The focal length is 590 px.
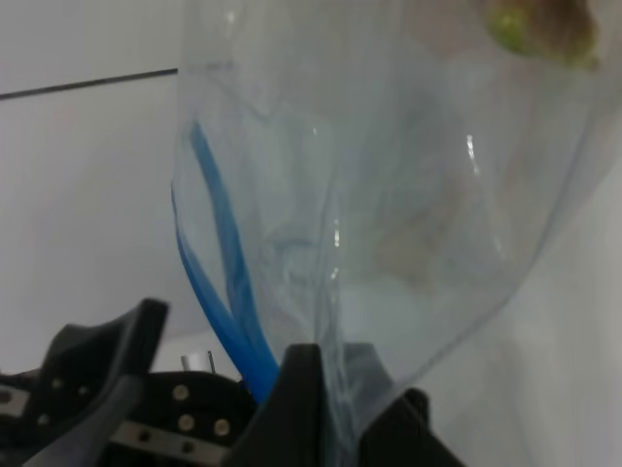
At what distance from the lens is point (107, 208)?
474 mm

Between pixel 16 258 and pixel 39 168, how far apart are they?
2.87 inches

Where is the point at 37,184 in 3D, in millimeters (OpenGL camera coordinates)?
(-209, 38, -454)

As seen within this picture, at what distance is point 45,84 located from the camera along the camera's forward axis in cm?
43.6

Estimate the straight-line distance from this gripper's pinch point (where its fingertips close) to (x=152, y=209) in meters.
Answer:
0.391

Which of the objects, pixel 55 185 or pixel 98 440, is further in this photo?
pixel 55 185

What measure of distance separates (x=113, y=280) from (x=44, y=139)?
125 millimetres

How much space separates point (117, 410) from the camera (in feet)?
0.319

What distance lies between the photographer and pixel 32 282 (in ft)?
1.551

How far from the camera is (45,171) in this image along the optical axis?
453 mm

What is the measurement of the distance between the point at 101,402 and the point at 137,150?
0.396 meters

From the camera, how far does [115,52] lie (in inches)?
17.26

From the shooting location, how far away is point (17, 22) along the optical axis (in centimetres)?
41.5

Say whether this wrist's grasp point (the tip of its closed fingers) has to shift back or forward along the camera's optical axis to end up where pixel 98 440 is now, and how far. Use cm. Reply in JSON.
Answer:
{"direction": "back", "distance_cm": 3.0}

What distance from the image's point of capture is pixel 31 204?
0.456 meters

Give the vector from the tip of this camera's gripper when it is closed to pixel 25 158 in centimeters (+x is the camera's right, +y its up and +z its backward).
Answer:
(-21.7, 8.7, -32.7)

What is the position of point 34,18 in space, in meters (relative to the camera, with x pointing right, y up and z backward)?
(-0.194, 0.150, -0.417)

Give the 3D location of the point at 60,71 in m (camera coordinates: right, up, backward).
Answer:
(-0.184, 0.118, -0.435)

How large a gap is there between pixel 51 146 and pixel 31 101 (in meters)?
0.034

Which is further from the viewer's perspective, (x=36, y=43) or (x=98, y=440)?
(x=36, y=43)

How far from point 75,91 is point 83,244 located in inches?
4.72

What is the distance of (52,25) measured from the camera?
1.382 feet

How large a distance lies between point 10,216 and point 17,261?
3.6 cm
